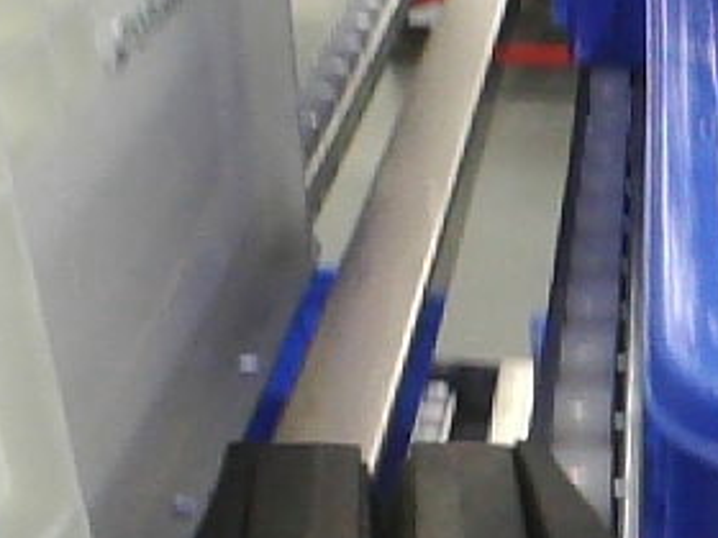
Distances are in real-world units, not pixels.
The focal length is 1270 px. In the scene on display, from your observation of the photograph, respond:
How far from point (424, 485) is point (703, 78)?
0.742ft

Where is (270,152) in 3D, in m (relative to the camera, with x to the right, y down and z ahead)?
(-0.035, -0.047, 0.505)

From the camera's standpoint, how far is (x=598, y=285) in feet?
1.764

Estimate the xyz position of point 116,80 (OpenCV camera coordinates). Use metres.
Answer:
(-0.063, -0.049, 0.331)

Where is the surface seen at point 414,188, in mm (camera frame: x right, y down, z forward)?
(25, -37, 572)

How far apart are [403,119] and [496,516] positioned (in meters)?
0.536

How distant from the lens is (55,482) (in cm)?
31.4

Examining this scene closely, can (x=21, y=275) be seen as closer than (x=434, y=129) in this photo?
Yes

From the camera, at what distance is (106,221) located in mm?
342

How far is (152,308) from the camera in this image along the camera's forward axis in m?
0.389

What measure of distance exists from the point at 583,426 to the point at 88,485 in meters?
0.192

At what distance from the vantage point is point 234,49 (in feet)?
1.445

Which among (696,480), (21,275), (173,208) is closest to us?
(696,480)

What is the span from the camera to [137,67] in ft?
1.132

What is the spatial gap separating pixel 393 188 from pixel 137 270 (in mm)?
220

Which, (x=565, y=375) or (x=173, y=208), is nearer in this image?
(x=173, y=208)

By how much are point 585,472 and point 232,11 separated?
0.657 feet

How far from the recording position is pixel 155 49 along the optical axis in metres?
0.357

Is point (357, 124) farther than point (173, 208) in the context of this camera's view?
Yes

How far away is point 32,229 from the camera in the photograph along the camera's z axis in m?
0.293

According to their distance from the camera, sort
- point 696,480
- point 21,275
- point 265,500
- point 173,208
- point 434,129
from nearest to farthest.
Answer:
point 265,500 → point 696,480 → point 21,275 → point 173,208 → point 434,129

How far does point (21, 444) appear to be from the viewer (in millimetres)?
303

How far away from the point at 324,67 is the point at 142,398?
394 mm
